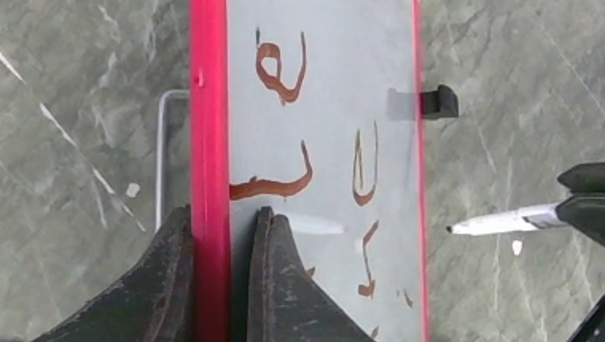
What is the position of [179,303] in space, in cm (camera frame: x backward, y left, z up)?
(-9.7, 1.7, -1.9)

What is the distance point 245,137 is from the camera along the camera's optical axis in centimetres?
13.6

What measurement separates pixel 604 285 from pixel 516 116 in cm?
13.1

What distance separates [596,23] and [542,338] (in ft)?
0.706

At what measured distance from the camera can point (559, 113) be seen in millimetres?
461

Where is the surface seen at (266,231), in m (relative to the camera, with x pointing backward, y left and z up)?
(-0.125, 0.007, -0.011)

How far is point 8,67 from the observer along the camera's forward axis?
1.045ft

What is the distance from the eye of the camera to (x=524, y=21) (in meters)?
0.451

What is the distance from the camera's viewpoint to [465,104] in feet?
1.409

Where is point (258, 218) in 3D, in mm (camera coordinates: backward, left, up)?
(-135, 9, -9)

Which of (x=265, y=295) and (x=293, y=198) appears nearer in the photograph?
(x=265, y=295)

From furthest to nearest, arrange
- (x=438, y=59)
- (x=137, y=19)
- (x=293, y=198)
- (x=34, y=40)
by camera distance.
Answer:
(x=438, y=59) > (x=137, y=19) > (x=34, y=40) > (x=293, y=198)

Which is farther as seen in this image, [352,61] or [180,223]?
[352,61]

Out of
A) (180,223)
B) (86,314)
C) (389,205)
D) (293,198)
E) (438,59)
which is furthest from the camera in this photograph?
(438,59)

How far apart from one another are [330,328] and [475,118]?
1.200 ft

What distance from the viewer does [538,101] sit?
454 mm

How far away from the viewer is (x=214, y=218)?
0.122 meters

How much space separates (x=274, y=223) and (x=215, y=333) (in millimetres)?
24

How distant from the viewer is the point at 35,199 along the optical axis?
0.323 metres

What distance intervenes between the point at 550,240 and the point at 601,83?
0.116 metres

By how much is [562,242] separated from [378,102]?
24.0cm

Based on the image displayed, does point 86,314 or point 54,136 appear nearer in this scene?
point 86,314

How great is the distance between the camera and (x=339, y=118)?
214 mm
